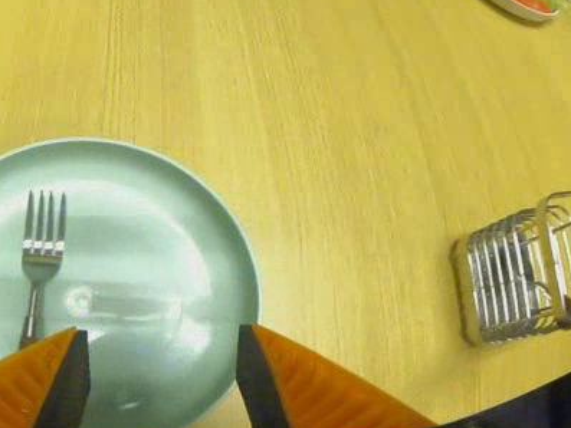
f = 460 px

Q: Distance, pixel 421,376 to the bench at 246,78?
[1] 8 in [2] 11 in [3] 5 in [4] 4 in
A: [2]
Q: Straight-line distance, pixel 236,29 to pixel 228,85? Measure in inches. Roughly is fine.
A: 3 in
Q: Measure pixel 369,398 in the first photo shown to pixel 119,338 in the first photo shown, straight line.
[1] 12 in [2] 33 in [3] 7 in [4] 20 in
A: [3]
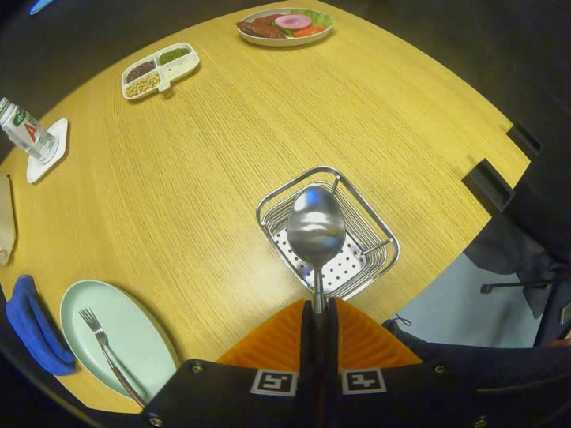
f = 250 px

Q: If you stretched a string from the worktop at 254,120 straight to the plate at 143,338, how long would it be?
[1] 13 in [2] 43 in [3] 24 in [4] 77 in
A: [1]
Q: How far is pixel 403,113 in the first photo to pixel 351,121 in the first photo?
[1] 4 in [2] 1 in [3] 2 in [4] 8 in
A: [3]
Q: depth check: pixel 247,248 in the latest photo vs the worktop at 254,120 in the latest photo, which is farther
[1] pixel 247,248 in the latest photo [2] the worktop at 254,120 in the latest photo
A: [2]
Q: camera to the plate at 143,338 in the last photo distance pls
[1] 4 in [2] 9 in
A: [2]
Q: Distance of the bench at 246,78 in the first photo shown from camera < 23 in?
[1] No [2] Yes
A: [2]
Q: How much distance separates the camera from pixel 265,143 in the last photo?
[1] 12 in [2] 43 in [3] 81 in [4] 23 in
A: [1]
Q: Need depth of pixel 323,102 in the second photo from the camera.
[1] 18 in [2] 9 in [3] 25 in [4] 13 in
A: [4]
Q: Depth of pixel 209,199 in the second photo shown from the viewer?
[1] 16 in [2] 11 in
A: [2]
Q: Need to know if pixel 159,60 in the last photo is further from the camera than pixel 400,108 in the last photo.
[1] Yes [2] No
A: [1]
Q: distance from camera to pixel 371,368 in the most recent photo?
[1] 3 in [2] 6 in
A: [1]
